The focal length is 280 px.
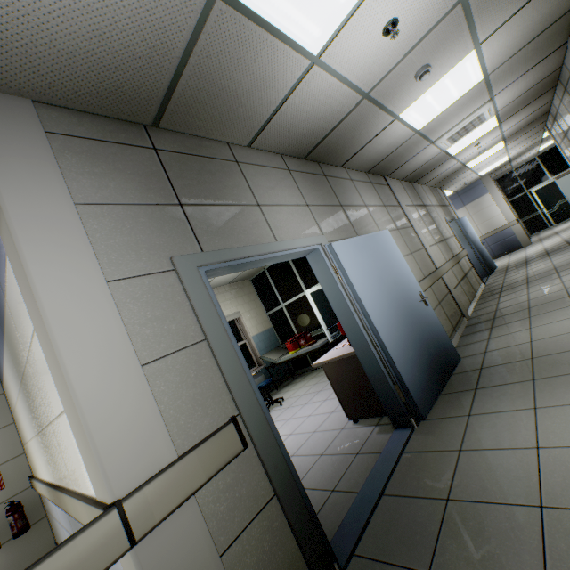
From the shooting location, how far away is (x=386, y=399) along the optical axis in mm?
2934

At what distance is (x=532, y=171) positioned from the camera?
13.2 m

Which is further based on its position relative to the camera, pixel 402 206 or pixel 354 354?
pixel 402 206

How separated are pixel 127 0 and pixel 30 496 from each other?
6280 millimetres

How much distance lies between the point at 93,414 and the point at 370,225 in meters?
3.99

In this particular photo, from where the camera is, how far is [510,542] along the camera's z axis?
4.74ft

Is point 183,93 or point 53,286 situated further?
point 183,93

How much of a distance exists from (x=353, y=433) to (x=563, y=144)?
9878 millimetres

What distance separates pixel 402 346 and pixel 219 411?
2214mm

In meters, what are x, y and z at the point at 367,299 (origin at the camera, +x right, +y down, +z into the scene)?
(0.89, 0.16, 3.07)

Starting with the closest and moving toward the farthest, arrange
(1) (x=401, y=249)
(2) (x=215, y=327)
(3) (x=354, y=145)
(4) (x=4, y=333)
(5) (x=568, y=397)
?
(2) (x=215, y=327), (5) (x=568, y=397), (4) (x=4, y=333), (3) (x=354, y=145), (1) (x=401, y=249)

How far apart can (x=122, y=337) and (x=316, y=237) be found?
2159mm

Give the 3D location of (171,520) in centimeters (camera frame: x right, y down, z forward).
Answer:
(-50, 105, 126)

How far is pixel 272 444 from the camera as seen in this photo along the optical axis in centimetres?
173

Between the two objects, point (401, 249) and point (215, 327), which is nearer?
point (215, 327)

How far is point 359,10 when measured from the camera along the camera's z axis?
2.08m

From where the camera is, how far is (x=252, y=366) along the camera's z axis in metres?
8.02

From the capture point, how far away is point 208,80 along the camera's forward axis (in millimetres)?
2051

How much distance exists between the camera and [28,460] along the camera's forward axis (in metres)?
4.46

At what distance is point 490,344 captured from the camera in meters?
3.92

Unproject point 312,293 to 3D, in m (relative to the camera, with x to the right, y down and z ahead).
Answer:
(0.65, 0.20, 6.77)

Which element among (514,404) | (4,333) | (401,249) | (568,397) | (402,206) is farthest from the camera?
(402,206)

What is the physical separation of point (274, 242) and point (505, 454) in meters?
2.33
